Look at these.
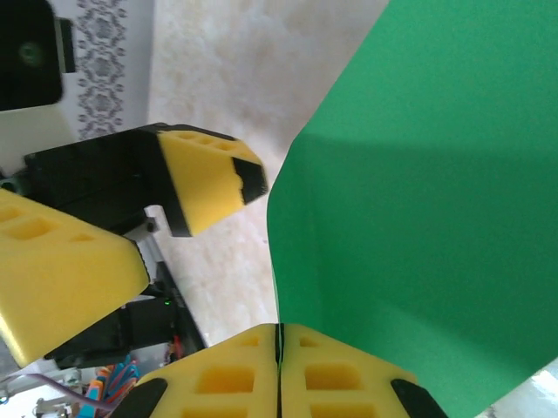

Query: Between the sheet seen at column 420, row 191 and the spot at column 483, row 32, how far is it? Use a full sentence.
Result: The distance from the spot at column 483, row 32 to the sheet seen at column 420, row 191 is 0.059m.
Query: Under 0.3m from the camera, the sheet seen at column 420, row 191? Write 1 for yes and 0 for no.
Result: 1
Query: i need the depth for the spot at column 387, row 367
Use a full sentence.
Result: The spot at column 387, row 367 lies at roughly 0.067m from the camera.
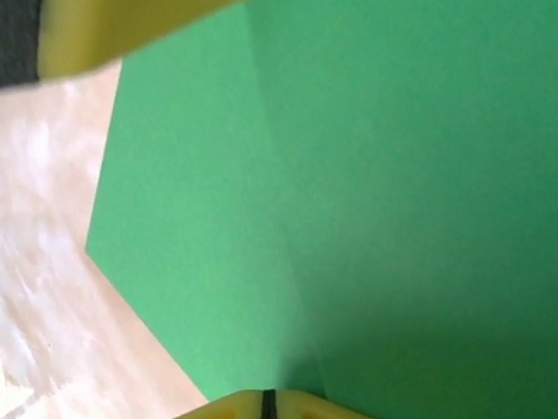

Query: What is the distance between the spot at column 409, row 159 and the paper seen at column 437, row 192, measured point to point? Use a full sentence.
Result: Going straight from the spot at column 409, row 159 to the paper seen at column 437, row 192 covers 0.005m.
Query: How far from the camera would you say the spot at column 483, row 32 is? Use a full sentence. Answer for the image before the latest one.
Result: Measured from the camera, the spot at column 483, row 32 is 0.118m away.
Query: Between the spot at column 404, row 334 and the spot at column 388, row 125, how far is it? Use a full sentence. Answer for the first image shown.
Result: The direct distance between the spot at column 388, row 125 and the spot at column 404, row 334 works out to 0.089m.
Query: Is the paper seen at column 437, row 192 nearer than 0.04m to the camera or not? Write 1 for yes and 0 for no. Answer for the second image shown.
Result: 0
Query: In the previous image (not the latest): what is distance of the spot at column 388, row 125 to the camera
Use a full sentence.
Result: Measured from the camera, the spot at column 388, row 125 is 0.142m away.
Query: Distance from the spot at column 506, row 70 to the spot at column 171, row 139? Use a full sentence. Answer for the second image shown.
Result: The distance separating the spot at column 171, row 139 and the spot at column 506, row 70 is roughly 0.061m.
